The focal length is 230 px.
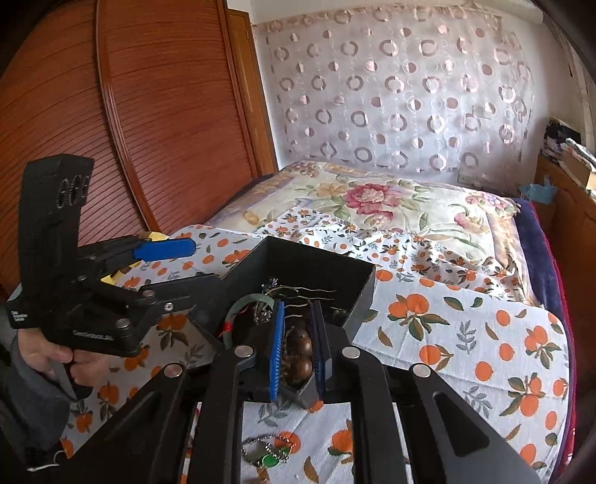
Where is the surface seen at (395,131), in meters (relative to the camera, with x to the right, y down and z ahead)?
(0.797, -0.973, 1.566)

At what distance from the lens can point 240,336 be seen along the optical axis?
21.7cm

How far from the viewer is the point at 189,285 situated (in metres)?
0.12

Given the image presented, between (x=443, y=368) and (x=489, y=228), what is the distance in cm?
84.5

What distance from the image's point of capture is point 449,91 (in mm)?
1105

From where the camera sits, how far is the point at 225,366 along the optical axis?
0.07 meters

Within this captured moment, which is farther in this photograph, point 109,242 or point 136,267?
point 136,267

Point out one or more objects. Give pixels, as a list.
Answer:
- brown bead bracelet [297,348]

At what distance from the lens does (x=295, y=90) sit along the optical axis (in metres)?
1.72

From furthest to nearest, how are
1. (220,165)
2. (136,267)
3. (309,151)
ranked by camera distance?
1. (309,151)
2. (220,165)
3. (136,267)

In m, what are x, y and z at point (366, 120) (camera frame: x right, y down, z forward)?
(0.574, -1.087, 1.622)

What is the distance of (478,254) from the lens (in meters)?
0.59

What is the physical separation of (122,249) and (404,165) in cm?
200.6

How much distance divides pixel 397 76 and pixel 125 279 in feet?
6.51

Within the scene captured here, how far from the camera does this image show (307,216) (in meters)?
0.93

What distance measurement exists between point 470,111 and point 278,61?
1.69 metres

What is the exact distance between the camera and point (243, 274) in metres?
0.24
